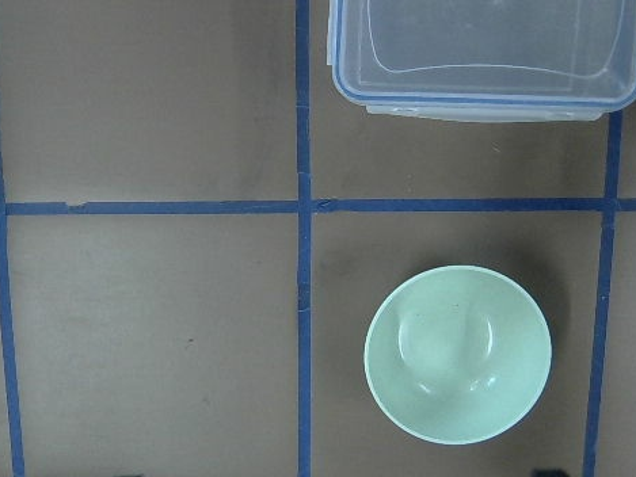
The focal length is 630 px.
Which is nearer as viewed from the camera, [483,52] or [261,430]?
[483,52]

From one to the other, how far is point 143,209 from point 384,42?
227 mm

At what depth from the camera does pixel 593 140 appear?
499mm

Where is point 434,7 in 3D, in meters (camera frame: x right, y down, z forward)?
(0.074, -0.148, 0.412)

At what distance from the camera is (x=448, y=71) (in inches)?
16.42

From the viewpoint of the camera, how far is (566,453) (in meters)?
0.531

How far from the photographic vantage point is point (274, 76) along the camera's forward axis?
1.608ft

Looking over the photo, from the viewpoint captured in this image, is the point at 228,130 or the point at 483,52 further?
the point at 228,130

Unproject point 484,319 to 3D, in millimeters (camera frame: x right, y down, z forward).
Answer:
(132, 64, 506)

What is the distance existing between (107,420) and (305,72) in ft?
1.085

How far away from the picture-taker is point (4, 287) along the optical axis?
507mm

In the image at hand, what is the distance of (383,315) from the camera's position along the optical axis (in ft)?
1.551

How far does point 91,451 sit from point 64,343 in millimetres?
98

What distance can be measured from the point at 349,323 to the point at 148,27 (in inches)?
11.04

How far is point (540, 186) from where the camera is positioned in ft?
1.650

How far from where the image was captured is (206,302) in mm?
512

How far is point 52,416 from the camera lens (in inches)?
20.55

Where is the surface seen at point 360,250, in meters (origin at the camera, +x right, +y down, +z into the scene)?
(0.034, 0.009, 0.508)

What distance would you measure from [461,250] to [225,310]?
7.73 inches

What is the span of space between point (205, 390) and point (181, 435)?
4.6 cm

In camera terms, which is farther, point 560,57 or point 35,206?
point 35,206
